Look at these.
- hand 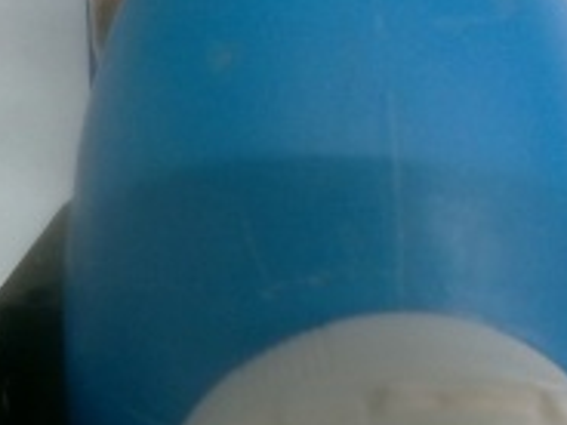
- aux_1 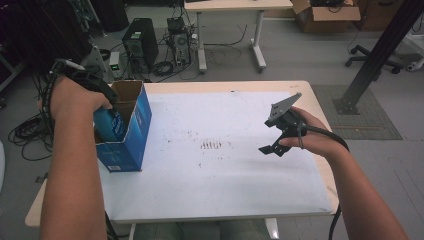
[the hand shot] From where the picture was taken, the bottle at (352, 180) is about 7.4 cm away.
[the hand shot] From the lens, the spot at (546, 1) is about 8.5 cm away.
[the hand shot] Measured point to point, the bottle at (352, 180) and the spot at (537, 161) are 2.2 cm apart.
